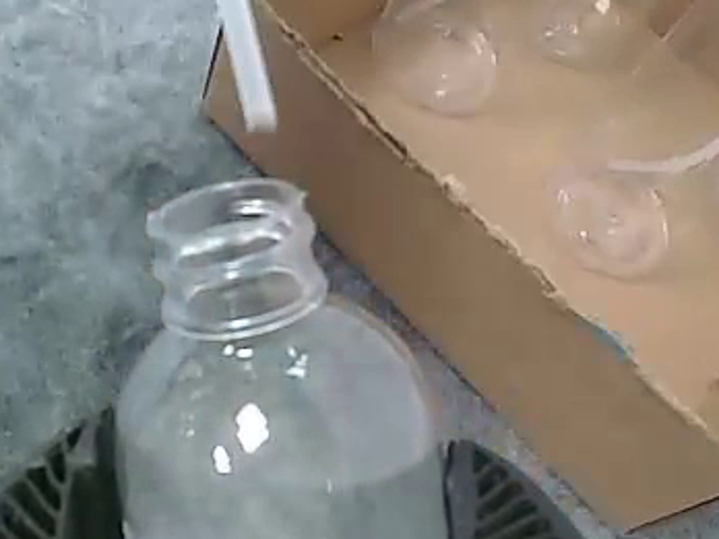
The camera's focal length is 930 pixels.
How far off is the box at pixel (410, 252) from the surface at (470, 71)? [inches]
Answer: 3.4
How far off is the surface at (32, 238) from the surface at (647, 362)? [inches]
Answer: 6.6
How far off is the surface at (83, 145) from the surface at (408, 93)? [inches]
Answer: 3.9
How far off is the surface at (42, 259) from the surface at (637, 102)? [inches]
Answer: 7.8
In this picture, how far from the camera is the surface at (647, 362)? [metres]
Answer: 0.268
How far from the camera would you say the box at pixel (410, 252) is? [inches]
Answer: 9.2
